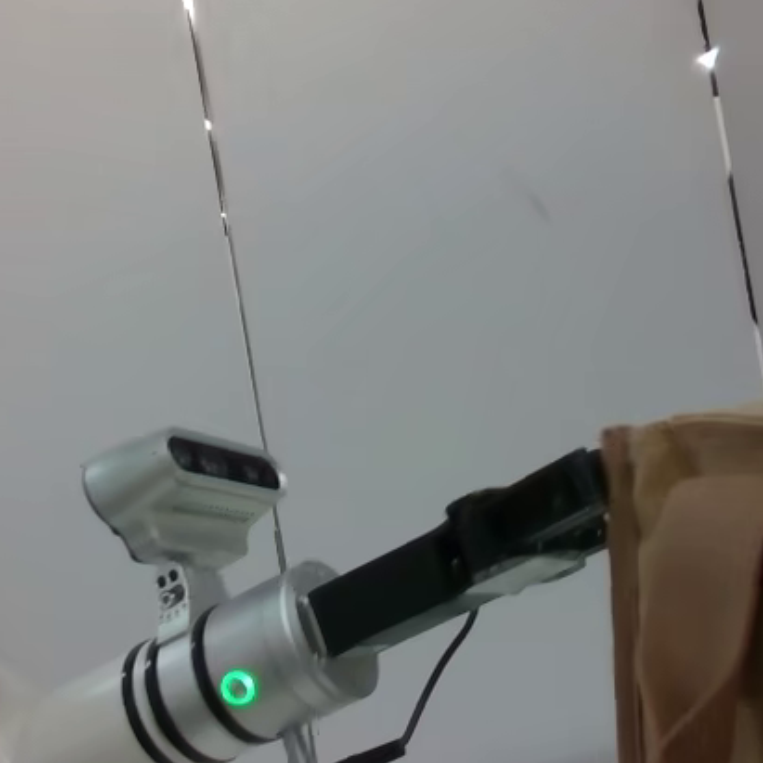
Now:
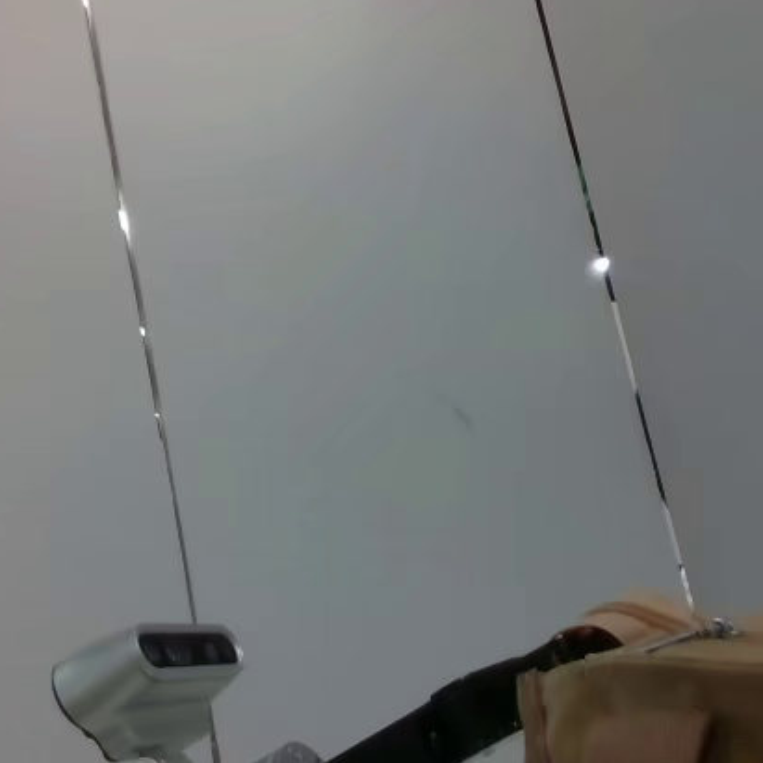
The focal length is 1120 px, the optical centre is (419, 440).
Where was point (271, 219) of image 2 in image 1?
[342, 0]
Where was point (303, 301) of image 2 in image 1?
[375, 92]
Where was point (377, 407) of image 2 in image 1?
[453, 208]
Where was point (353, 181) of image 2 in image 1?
out of view
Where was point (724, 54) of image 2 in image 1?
out of view
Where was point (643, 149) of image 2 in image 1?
out of view
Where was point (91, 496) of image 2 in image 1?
[159, 297]
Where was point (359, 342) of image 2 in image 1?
[434, 137]
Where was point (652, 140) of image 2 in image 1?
out of view
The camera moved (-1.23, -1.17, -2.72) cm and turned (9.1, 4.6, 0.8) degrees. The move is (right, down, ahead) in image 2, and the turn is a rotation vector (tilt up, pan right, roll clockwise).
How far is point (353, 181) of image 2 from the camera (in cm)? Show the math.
Match in image 1: out of view, so can't triangulate
Depth by eye ~ 94.4 cm
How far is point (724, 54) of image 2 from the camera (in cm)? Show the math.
Match in image 1: out of view, so can't triangulate
Depth by eye ~ 87.5 cm
